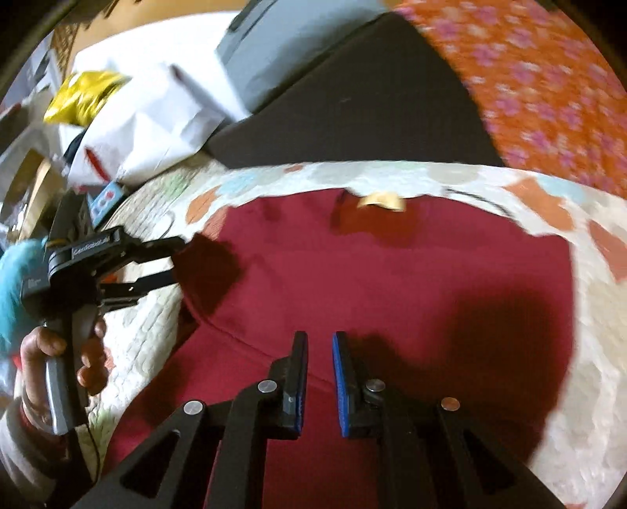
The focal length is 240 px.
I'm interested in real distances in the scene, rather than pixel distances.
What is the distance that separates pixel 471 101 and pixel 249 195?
1.236 feet

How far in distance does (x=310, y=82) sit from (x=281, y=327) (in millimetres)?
381

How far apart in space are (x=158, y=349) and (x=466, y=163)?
0.497 meters

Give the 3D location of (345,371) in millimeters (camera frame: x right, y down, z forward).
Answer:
(11, 36, 87)

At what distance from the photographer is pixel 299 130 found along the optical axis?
1.259 ft

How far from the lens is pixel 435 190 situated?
252 mm

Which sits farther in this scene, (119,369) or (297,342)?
(119,369)

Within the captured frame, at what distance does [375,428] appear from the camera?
0.211 feet

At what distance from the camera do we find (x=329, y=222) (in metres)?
0.259

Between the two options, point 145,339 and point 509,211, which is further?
point 145,339

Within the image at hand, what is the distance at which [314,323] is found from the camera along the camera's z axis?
175mm

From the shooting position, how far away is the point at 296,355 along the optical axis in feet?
0.318

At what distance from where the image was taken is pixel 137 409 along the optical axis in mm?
171

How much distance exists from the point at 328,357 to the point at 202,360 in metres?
0.121

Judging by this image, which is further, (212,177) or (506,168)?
(212,177)

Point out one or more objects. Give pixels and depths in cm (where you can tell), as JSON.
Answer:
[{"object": "pale neck label", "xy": [382, 202], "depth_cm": 24.6}, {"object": "orange flowered fabric", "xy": [549, 90]}, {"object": "red garment", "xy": [392, 282], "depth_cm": 17.2}]

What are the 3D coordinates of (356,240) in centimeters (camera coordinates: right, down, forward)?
(3.8, -3.2, 21.6)

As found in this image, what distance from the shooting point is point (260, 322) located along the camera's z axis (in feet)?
0.631
